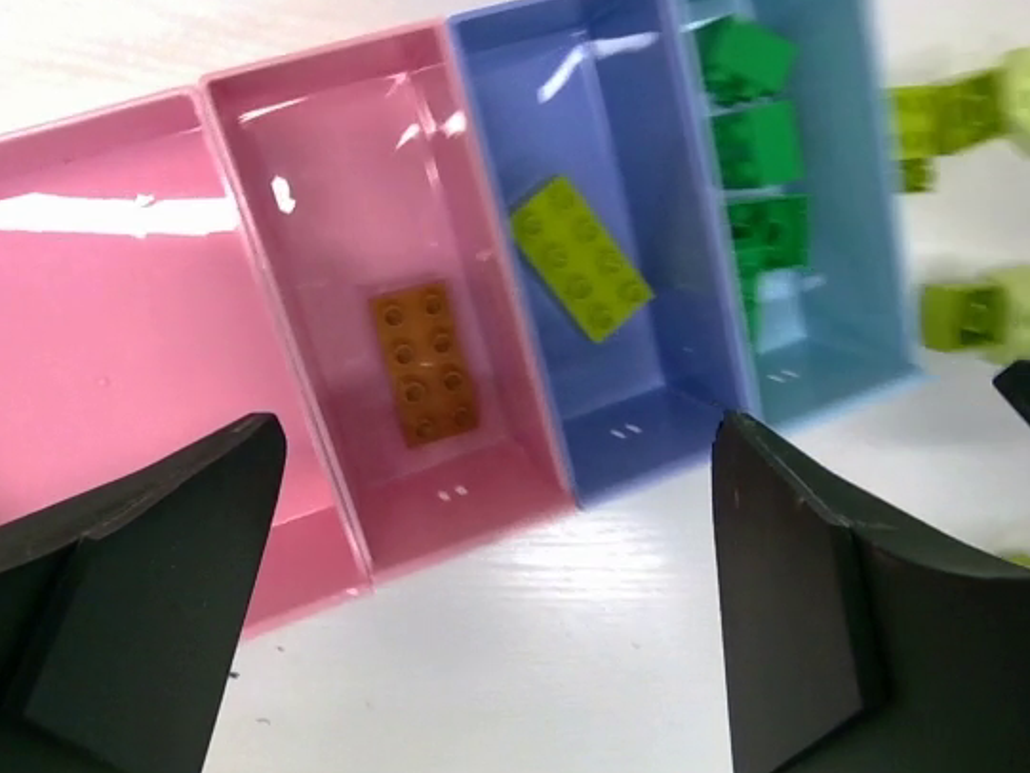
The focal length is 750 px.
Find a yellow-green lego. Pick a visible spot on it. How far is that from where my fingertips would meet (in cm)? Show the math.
Where the fingertips would meet: at (468, 435), depth ≈ 14.9 cm
Yellow-green lego: at (564, 240), depth ≈ 29.6 cm
Forward = object depth - fingertip depth = 29.6 - 14.9 = 14.7 cm
Right of the fingertips ≈ 3.2 cm
Down from the fingertips ≈ -6.0 cm
Distance = √(forward² + right² + down²) = √(14.7² + 3.2² + (-6.0)²) = 16.2 cm
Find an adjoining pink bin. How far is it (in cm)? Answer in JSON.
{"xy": [349, 139], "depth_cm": 28.7}
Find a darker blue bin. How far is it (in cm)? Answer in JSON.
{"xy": [577, 88], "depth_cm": 30.5}
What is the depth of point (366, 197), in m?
0.292
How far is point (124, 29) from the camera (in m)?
0.265
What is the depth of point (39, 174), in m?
0.263
